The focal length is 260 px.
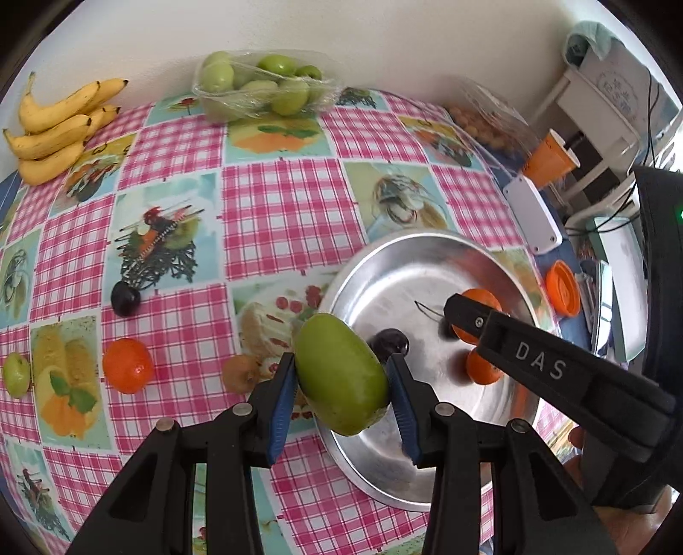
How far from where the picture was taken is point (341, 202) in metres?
0.241

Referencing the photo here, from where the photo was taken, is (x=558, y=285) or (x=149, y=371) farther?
(x=558, y=285)

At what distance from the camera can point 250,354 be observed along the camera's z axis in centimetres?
17.8

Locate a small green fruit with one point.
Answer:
[16, 375]

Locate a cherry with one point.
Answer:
[125,297]

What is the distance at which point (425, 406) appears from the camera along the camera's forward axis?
7.8cm

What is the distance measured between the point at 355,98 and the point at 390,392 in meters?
0.406

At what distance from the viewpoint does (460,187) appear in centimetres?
30.0

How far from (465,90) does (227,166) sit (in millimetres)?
405

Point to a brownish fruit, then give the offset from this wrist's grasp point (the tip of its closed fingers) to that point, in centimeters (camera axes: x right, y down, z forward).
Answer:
[240,374], offset (-6.3, 1.6, 2.2)

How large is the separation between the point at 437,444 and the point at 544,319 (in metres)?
0.312

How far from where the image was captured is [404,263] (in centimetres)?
22.2

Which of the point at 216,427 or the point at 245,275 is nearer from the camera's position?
the point at 216,427

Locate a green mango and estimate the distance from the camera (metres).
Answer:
(339,374), 0.097 metres

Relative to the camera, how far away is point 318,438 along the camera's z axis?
169 millimetres

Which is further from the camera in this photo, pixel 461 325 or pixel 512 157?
pixel 512 157

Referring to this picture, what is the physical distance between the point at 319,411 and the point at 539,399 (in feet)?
0.746

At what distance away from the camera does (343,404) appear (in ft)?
0.309

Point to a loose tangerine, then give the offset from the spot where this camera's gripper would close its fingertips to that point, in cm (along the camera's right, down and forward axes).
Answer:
(127, 364), offset (-13.9, 1.2, -0.6)

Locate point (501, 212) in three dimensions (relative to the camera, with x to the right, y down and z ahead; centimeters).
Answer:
(22.9, -11.5, 30.8)

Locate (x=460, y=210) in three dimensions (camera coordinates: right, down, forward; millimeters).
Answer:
(146, -100, 283)

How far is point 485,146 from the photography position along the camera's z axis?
14.63 inches

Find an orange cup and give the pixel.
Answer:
(550, 160)
